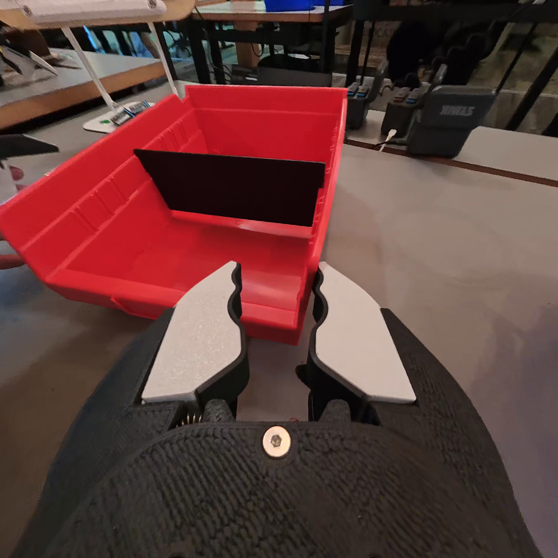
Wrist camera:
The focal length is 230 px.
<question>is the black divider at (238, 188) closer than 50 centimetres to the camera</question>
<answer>Yes.</answer>
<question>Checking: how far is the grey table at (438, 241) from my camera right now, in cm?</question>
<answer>26.3 centimetres or so.</answer>
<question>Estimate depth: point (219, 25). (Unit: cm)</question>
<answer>It's 168.0 centimetres away.</answer>
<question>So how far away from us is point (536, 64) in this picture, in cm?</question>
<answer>Roughly 308.8 centimetres.</answer>
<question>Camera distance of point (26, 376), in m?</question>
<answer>Approximately 0.187 metres.</answer>
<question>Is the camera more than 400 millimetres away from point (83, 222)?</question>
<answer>No.</answer>
